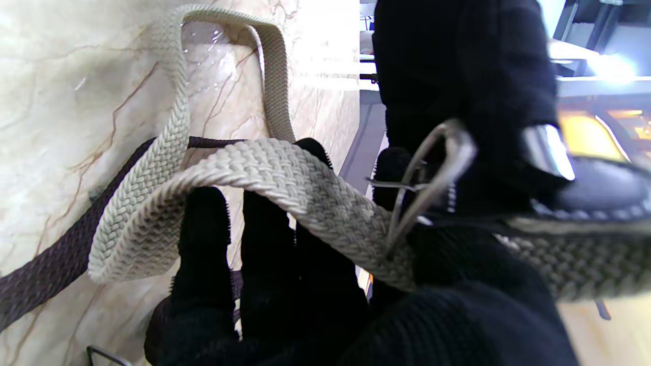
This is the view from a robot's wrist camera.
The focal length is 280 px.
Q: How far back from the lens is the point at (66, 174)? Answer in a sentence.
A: Looking through the camera, the point at (66, 174) is about 148 millimetres away.
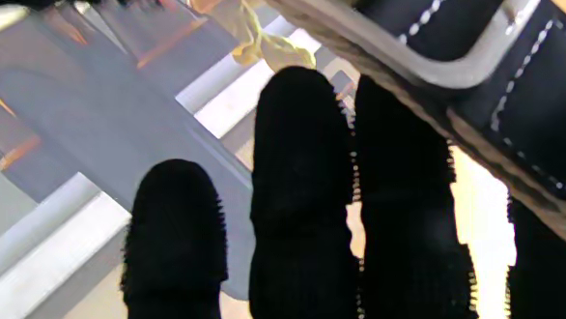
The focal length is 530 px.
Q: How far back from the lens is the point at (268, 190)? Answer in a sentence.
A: Looking through the camera, the point at (268, 190) is about 106 millimetres away.
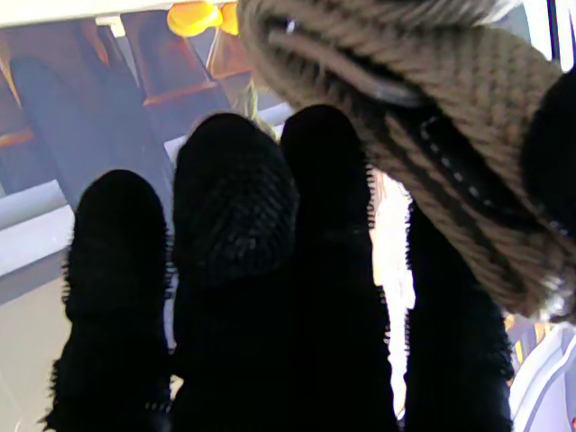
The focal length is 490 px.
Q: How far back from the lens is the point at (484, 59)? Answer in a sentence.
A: Looking through the camera, the point at (484, 59) is about 91 millimetres away.
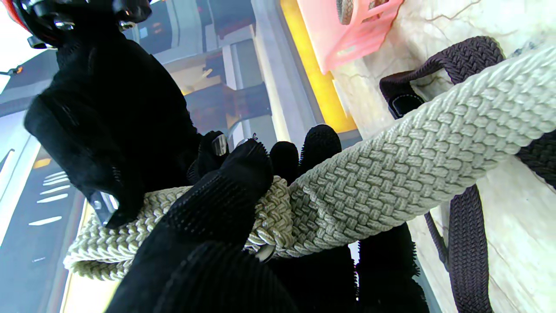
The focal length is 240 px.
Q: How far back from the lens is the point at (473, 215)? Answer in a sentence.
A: Looking through the camera, the point at (473, 215) is about 214 millimetres away.
